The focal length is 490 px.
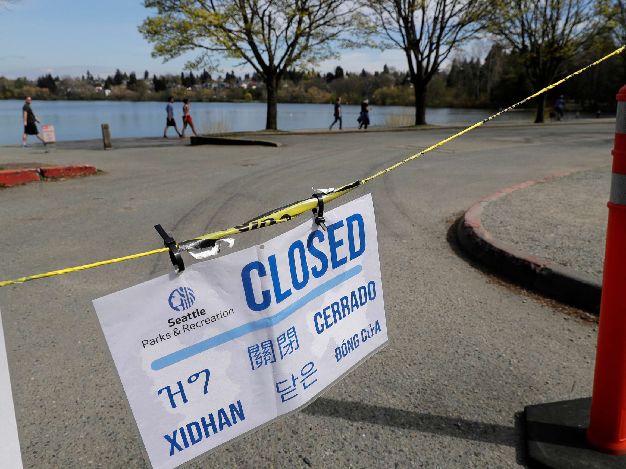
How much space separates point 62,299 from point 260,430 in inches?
101

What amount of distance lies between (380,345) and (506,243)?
3.25 metres

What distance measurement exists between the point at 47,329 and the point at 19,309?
566 millimetres

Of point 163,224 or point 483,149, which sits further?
point 483,149

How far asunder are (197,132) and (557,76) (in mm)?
31925

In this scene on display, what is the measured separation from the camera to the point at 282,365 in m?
1.73

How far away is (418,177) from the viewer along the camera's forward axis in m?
9.86

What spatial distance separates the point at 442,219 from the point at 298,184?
3.55 metres

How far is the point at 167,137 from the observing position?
22841 mm

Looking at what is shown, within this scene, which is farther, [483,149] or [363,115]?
[363,115]

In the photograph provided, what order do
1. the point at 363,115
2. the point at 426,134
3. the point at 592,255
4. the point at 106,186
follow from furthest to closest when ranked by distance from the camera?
the point at 363,115
the point at 426,134
the point at 106,186
the point at 592,255

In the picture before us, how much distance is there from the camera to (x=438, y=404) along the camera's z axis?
8.93ft

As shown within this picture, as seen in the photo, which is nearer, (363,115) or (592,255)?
(592,255)

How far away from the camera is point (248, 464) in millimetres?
2324

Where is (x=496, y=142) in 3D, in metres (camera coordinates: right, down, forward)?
(6.48, -3.24, 17.08)

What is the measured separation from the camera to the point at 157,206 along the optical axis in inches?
304

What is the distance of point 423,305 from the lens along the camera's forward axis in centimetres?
400

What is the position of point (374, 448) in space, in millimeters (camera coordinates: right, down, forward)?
(305, 1055, 2398)

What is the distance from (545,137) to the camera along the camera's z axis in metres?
19.1

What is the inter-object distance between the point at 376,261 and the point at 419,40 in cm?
2925

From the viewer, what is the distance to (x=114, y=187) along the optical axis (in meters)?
9.41

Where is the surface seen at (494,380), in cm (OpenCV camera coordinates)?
(111, 89, 295)

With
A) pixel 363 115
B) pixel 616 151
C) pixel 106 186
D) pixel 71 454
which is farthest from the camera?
pixel 363 115
